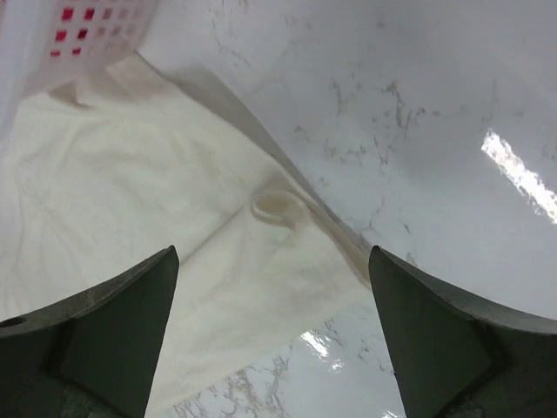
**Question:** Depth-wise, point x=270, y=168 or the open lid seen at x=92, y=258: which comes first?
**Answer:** I don't see the open lid anywhere in the frame.

